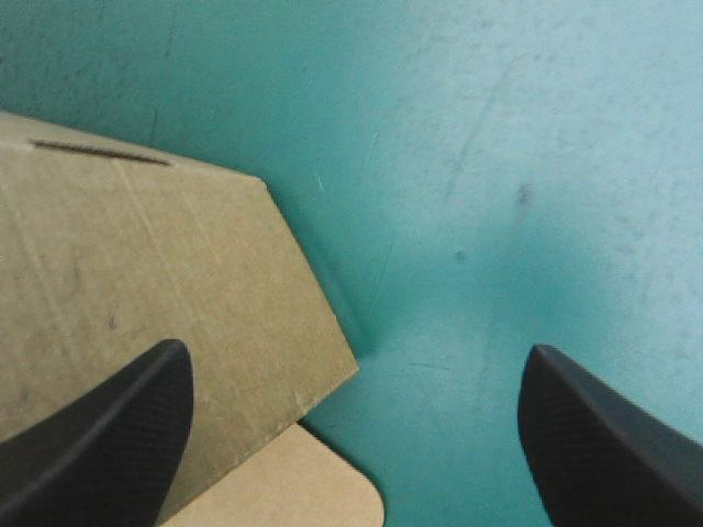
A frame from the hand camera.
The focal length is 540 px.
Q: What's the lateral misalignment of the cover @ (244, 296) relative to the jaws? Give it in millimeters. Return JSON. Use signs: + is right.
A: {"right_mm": -40}
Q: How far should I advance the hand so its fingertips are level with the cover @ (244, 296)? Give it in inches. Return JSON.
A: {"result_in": 2.9}
